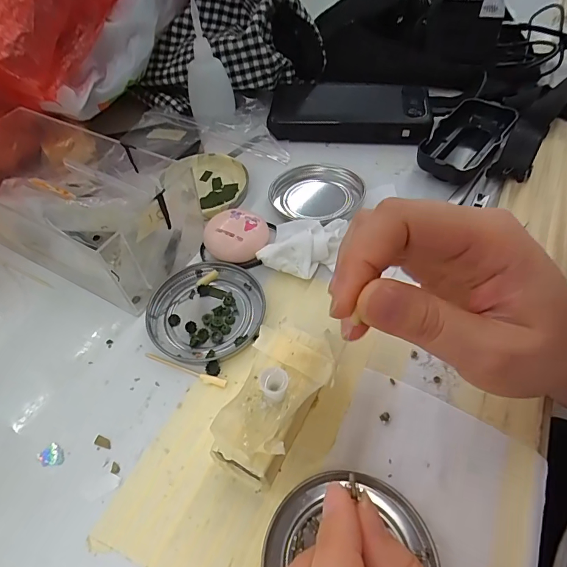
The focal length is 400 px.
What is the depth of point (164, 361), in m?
0.251
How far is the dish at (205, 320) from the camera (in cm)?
27.7
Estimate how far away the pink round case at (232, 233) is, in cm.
30.4
